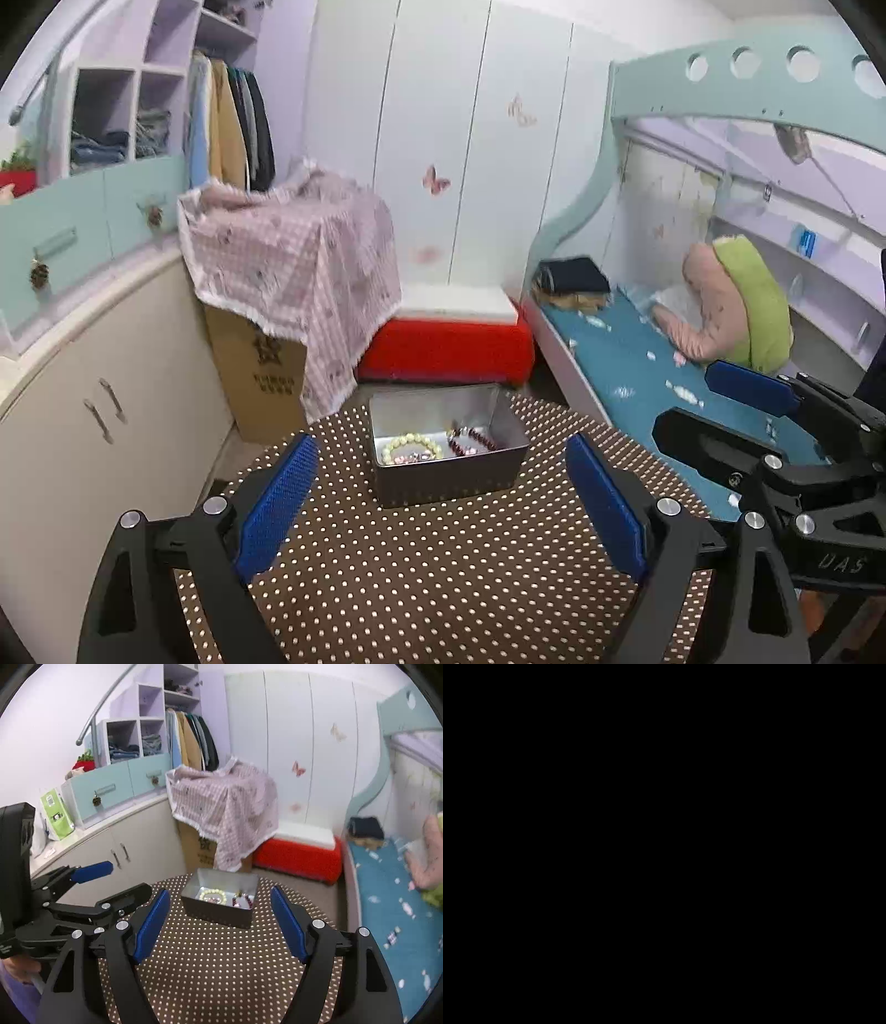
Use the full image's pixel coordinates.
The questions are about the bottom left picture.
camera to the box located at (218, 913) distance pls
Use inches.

About 12.2 in

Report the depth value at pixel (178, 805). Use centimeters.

About 107.3 cm

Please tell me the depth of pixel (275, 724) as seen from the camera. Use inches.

About 44.0 in

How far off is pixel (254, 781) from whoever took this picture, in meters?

About 1.091 m

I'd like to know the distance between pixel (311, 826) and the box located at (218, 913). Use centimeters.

About 140.1 cm

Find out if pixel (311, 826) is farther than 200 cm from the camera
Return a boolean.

False

